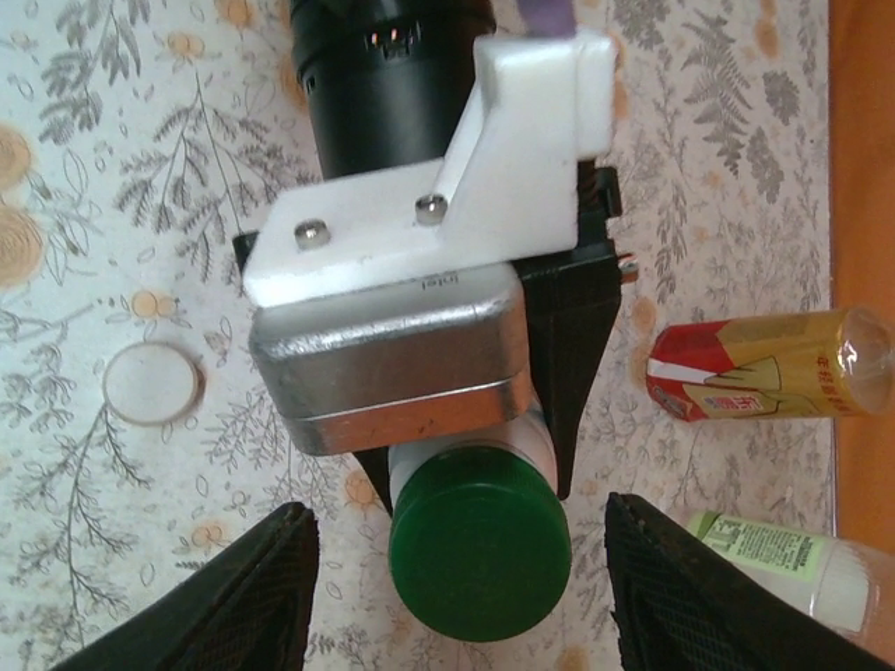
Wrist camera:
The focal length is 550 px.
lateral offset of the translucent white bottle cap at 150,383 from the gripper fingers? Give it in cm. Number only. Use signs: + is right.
-14.2
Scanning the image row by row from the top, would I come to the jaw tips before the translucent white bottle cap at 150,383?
No.
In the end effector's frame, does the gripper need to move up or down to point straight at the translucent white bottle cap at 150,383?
down
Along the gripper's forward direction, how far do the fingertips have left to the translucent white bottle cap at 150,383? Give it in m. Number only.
0.144
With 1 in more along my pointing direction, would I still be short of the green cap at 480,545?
No.
